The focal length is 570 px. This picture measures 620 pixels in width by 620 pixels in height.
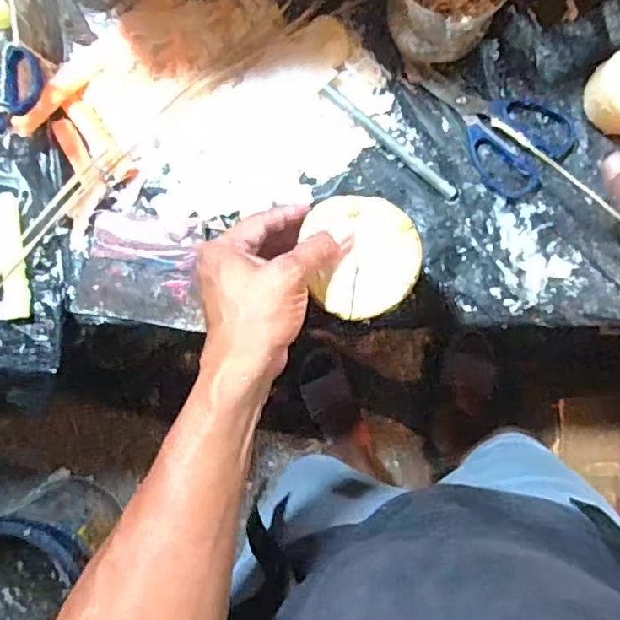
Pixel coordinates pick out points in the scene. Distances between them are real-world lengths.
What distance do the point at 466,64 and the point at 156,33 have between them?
298mm

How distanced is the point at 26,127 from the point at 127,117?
0.314 feet

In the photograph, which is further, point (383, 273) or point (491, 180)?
point (491, 180)

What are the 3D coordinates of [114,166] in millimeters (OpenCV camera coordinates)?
(-196, -143, 553)

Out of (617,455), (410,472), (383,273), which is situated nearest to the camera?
(383,273)

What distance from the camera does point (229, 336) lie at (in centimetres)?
35.8

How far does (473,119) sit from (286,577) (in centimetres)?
43.3

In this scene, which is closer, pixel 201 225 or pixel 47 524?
pixel 201 225

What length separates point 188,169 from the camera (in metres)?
0.555

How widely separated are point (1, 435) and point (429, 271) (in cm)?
123.0

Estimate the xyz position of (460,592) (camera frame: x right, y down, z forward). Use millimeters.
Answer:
(76, 144, 301)

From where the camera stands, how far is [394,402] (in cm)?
126.3

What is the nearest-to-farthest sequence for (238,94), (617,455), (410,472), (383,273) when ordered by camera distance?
1. (383,273)
2. (238,94)
3. (617,455)
4. (410,472)

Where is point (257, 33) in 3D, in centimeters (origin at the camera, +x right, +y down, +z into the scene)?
(-5.0, -26.3, 53.1)

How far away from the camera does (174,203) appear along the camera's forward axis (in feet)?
1.831

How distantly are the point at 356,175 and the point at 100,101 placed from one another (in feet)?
0.850

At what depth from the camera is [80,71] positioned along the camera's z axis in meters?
0.536

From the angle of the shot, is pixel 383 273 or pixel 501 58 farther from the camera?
pixel 501 58

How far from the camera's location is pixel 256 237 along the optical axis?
399mm

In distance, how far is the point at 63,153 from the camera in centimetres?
55.1

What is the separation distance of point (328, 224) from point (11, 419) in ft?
4.108

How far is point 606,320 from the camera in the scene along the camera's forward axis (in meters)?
0.548

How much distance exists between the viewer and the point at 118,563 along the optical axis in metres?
0.315
